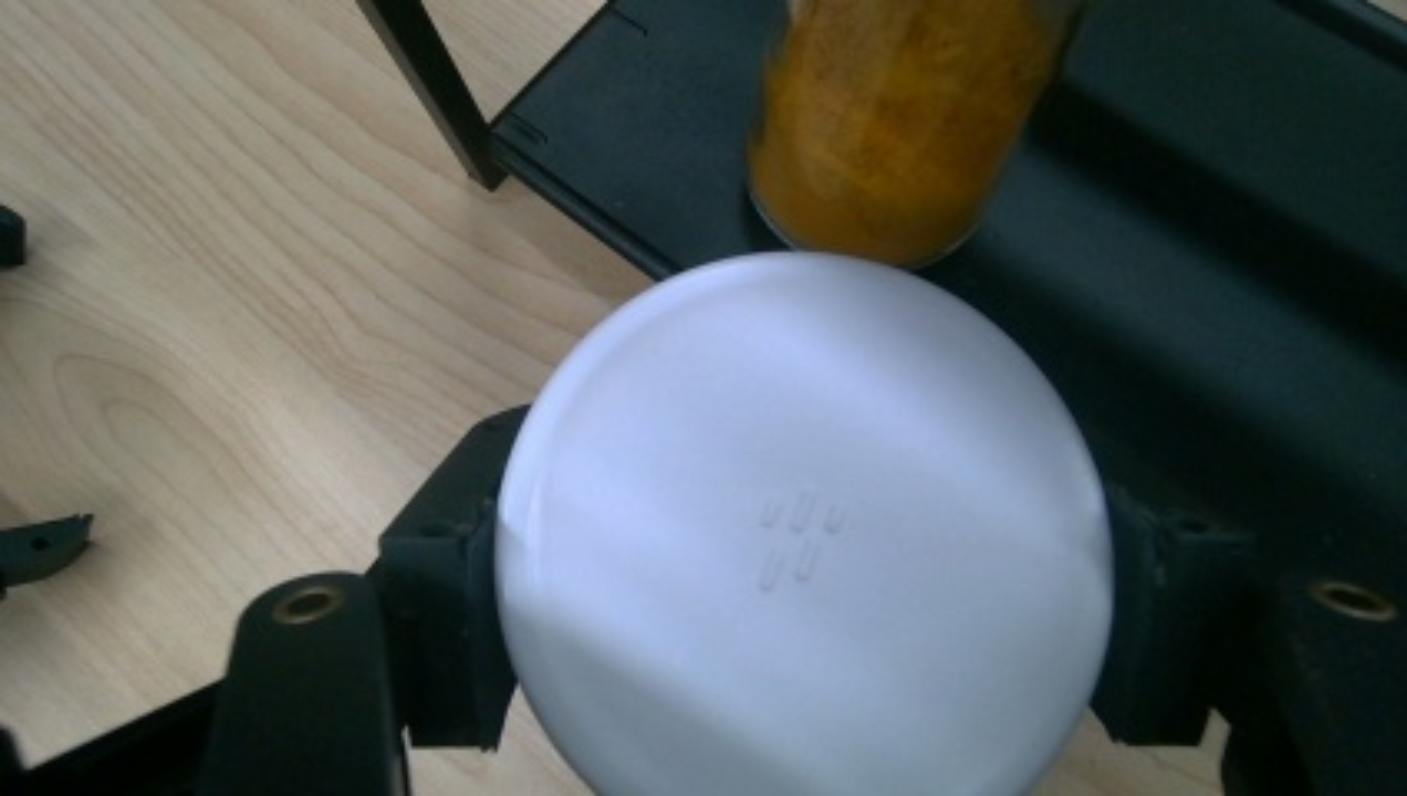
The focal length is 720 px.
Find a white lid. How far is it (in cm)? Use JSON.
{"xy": [808, 582], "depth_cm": 5.7}
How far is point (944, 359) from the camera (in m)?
0.061
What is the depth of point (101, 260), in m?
0.218
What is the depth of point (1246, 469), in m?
0.186
